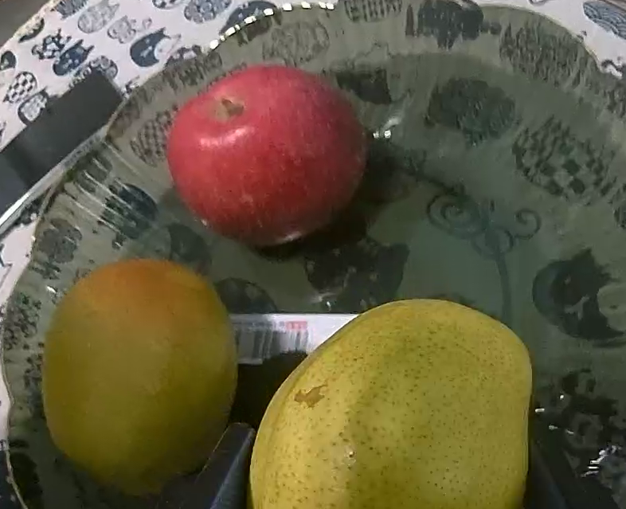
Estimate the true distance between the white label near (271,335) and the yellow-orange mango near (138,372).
63 mm

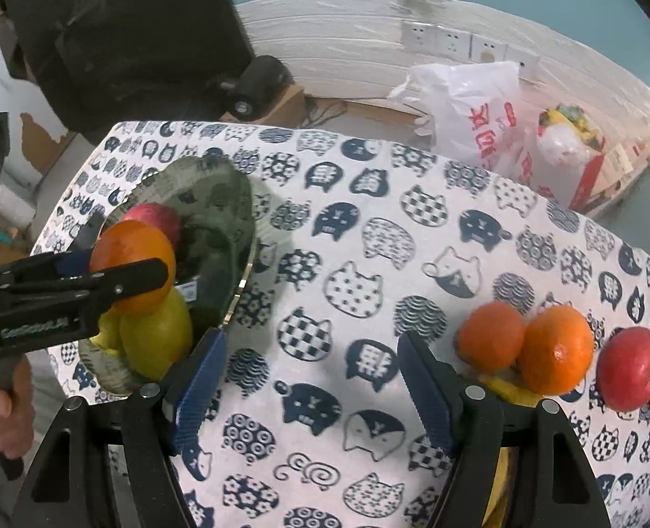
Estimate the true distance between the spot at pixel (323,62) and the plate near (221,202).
680 mm

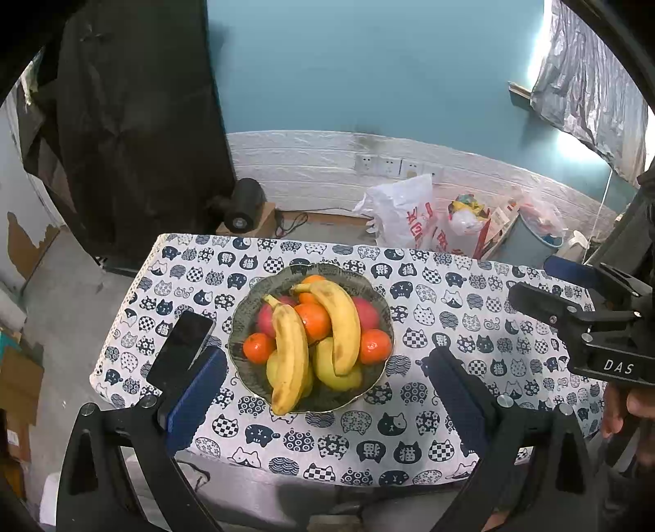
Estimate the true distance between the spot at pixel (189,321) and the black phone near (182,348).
55 mm

